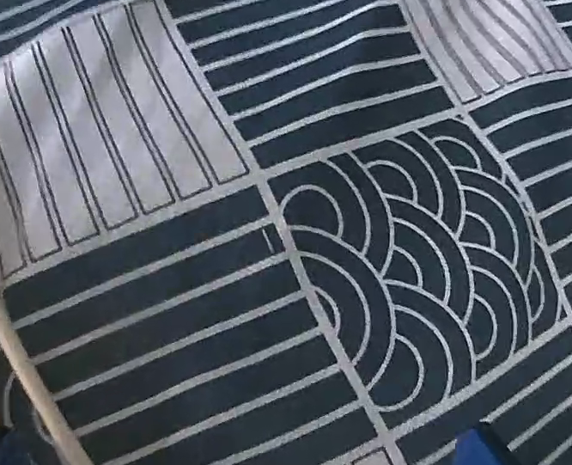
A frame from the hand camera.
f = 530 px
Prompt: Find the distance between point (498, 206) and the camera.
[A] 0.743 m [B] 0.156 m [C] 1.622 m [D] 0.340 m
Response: [B] 0.156 m

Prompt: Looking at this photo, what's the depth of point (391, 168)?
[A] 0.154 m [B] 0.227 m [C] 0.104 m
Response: [A] 0.154 m

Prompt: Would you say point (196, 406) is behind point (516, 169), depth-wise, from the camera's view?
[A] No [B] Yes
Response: [A] No

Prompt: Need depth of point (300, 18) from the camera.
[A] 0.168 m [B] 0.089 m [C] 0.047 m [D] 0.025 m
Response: [A] 0.168 m

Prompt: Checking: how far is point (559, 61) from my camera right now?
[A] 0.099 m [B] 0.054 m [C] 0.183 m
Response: [C] 0.183 m

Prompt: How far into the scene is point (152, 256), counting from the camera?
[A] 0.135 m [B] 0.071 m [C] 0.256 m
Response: [A] 0.135 m

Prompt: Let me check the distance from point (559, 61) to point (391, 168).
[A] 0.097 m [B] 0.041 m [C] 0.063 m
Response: [A] 0.097 m

